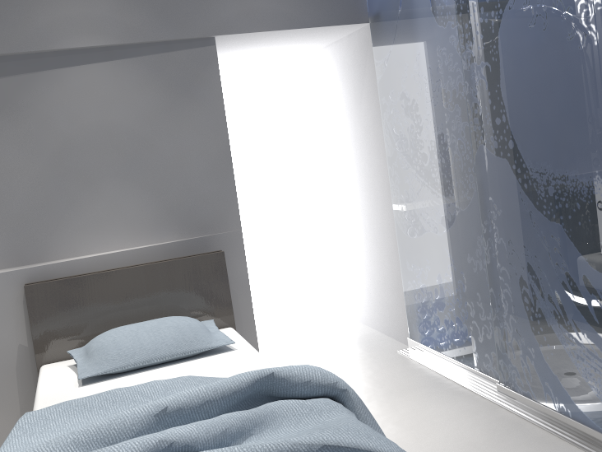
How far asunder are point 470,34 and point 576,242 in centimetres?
106

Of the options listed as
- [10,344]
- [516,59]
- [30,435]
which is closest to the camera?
[30,435]

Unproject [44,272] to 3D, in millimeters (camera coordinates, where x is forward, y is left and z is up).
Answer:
(3749, 1322, -237)

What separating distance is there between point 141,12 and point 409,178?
1738 mm

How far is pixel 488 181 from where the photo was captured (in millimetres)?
3332

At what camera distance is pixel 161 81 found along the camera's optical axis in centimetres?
399

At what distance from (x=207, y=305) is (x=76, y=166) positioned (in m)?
1.02

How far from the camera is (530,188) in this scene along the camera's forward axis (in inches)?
120

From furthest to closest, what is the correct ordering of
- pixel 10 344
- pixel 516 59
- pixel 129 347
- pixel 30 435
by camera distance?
pixel 10 344, pixel 129 347, pixel 516 59, pixel 30 435

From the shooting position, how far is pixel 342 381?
8.14 ft

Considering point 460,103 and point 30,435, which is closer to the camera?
point 30,435

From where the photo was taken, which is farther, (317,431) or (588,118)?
(588,118)

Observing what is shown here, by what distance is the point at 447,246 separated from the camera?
152 inches

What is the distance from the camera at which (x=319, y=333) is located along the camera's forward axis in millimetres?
5193

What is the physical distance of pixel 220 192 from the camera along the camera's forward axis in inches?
162

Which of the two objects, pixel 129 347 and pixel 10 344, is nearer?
pixel 129 347

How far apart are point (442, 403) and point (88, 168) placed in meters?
2.20

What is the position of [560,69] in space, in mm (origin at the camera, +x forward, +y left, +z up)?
(2731, -971, 585)

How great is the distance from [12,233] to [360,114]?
225cm

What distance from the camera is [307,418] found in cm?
233

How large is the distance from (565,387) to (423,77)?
1.68 metres

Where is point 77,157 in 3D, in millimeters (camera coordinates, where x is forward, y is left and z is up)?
(3881, 1198, 366)

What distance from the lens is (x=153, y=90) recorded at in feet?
13.1
